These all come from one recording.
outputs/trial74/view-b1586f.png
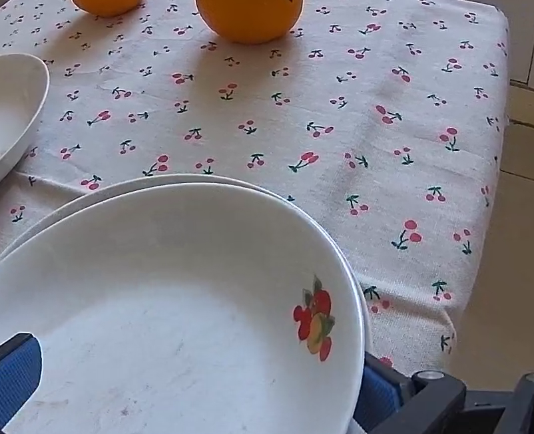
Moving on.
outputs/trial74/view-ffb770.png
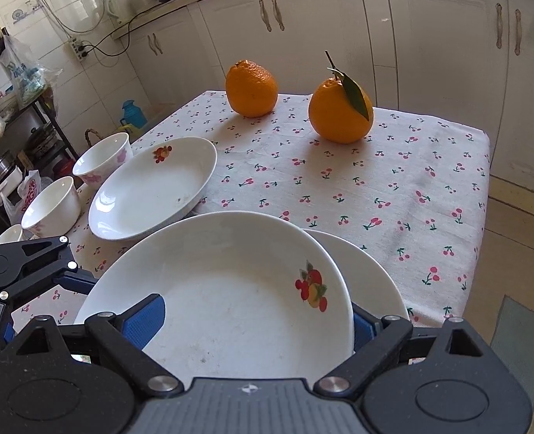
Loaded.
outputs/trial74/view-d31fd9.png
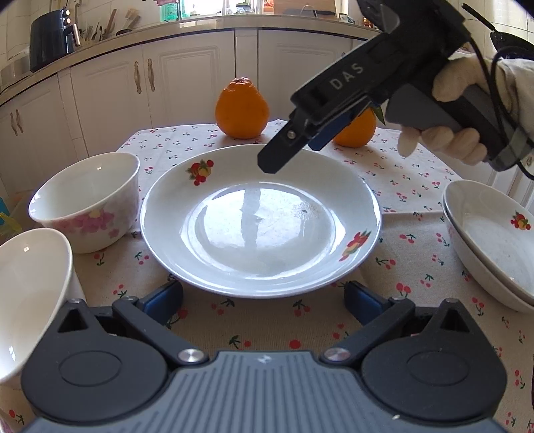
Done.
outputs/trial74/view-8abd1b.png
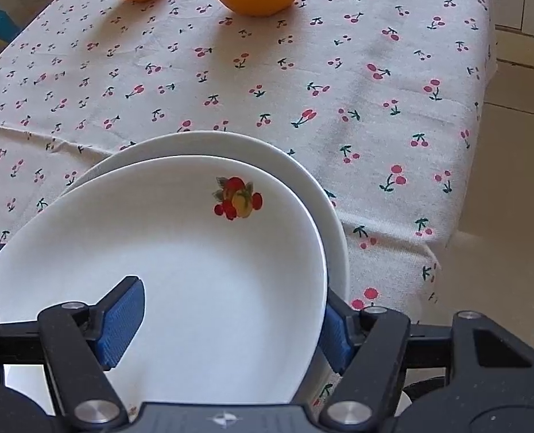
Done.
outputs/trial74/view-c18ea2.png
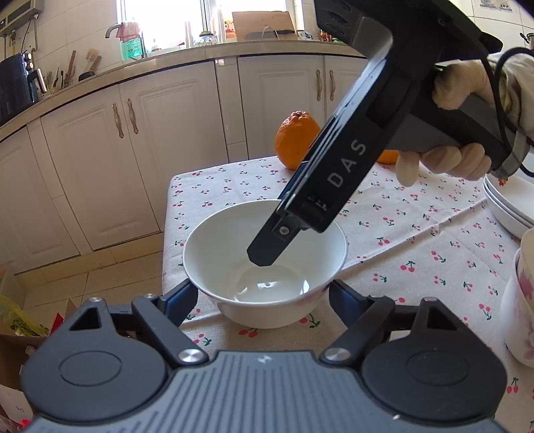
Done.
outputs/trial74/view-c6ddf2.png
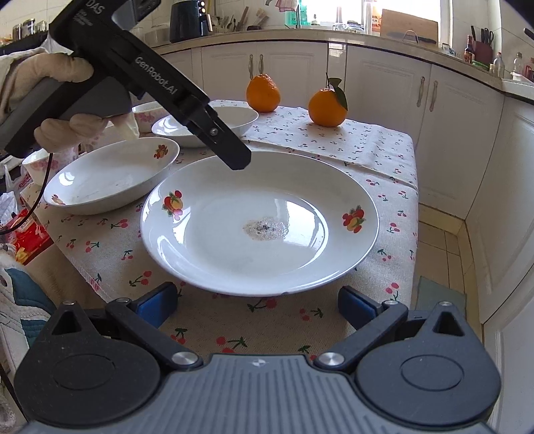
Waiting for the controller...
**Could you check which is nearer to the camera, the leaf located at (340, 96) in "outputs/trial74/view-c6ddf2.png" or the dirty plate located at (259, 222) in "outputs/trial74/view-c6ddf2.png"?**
dirty plate

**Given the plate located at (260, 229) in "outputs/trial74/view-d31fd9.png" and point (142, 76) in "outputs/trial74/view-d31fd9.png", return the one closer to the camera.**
plate located at (260, 229) in "outputs/trial74/view-d31fd9.png"

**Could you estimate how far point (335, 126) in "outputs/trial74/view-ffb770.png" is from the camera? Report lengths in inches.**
12.6

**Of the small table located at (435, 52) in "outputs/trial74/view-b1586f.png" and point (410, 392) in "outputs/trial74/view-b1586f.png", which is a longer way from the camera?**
small table located at (435, 52) in "outputs/trial74/view-b1586f.png"

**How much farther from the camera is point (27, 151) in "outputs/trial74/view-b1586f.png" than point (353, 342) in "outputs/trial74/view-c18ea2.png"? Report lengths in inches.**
9.9

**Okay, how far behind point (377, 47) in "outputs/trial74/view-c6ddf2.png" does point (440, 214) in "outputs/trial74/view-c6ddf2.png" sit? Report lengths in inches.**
11.2

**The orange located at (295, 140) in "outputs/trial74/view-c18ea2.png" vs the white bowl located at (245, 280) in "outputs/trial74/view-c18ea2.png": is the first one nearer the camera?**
no

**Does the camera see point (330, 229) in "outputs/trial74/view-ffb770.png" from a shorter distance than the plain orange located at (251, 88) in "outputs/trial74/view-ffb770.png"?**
yes

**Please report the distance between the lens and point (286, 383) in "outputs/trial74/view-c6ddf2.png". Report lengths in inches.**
1.8

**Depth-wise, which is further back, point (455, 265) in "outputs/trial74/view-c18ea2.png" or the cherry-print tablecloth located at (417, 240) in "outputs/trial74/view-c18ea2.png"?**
cherry-print tablecloth located at (417, 240) in "outputs/trial74/view-c18ea2.png"

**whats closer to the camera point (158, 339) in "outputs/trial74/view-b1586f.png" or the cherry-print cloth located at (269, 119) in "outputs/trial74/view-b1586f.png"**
point (158, 339) in "outputs/trial74/view-b1586f.png"

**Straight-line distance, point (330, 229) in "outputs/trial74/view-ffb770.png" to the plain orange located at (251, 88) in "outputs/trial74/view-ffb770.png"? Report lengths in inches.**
10.2

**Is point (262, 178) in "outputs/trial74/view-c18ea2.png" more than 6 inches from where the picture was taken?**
yes

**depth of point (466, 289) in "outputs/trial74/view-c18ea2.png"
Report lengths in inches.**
6.5

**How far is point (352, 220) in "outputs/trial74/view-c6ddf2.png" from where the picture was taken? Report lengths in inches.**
7.5

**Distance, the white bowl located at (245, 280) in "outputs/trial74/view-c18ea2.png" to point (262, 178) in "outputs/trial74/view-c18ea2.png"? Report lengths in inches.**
8.5

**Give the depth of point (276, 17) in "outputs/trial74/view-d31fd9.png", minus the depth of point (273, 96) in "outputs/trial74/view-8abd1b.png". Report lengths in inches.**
14.8

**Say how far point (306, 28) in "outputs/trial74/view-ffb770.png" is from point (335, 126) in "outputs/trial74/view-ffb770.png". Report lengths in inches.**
32.4

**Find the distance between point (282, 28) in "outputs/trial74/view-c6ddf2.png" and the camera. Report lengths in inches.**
34.1

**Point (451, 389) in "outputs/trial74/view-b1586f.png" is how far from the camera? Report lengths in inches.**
3.5

